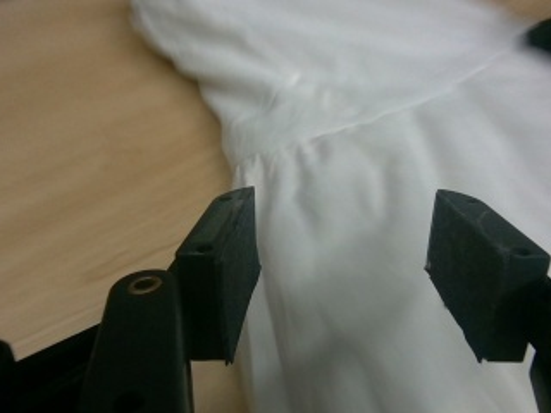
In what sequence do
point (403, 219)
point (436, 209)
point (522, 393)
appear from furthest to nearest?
1. point (403, 219)
2. point (522, 393)
3. point (436, 209)

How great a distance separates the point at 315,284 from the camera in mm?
168

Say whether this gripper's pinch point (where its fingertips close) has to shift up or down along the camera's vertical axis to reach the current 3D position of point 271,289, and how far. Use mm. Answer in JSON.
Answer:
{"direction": "down", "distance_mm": 35}

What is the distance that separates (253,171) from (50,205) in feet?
0.335

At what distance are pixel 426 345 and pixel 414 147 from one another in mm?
114

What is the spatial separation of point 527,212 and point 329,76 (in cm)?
14.9

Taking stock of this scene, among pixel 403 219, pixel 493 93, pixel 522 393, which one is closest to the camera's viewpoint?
pixel 522 393

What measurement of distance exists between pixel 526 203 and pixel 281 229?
137 mm

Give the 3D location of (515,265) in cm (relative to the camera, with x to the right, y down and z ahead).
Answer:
(4.5, 1.1, 6.6)

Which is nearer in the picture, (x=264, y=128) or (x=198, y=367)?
(x=198, y=367)

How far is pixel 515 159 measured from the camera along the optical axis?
0.212 m

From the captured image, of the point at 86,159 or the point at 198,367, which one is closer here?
the point at 198,367

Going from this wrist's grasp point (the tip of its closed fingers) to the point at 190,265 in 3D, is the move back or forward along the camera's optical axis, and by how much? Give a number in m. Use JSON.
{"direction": "back", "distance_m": 0.037}

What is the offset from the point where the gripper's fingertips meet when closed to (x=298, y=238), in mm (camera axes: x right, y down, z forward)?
(-9, 13, 71)

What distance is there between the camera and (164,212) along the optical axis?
193 mm

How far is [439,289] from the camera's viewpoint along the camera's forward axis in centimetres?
9.5

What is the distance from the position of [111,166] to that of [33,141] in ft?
0.163

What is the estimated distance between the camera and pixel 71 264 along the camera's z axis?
0.178 metres

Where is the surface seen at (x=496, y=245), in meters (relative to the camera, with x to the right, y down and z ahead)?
(0.044, 0.008, 0.070)

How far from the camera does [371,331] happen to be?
0.155m

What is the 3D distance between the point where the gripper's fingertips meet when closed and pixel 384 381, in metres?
0.074

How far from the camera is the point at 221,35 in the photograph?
0.266 meters

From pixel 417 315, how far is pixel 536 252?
0.100 meters

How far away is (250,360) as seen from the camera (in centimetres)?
15.3

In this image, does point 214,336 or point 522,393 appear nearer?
point 214,336

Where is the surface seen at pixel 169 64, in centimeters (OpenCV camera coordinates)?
(-7.2, -9.7, 26.2)

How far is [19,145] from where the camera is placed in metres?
0.220
